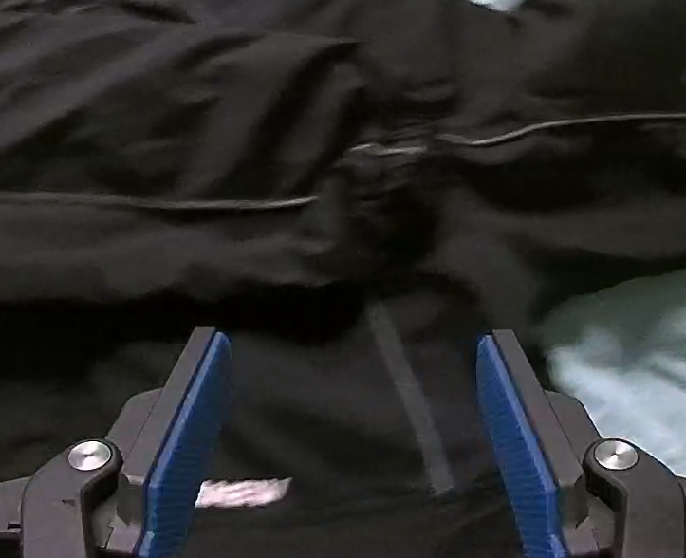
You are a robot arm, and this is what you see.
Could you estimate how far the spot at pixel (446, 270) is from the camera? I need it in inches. 11.5 inches
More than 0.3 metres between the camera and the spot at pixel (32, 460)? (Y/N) N
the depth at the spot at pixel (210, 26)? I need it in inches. 12.9 inches
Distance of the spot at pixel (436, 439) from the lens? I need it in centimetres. 27.4 centimetres
